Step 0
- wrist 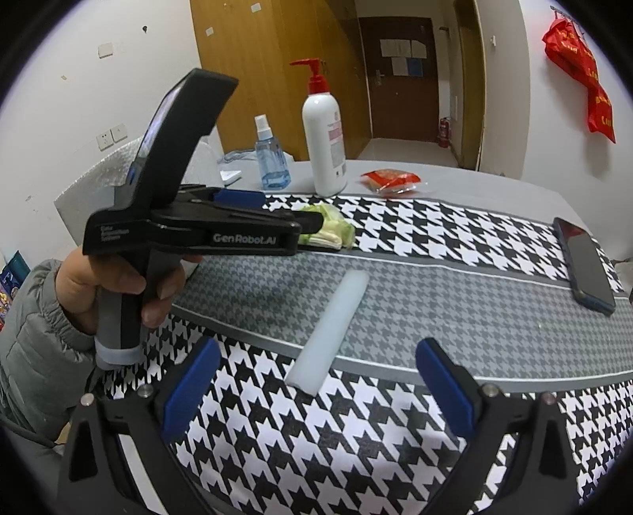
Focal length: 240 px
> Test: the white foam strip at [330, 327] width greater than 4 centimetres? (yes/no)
No.
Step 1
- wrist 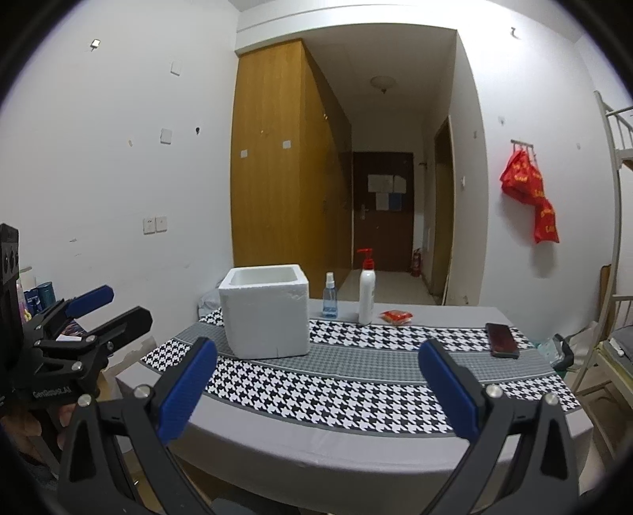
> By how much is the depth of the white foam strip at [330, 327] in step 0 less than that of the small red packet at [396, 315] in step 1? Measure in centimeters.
45.8
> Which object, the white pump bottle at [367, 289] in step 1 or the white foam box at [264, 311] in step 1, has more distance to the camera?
white pump bottle
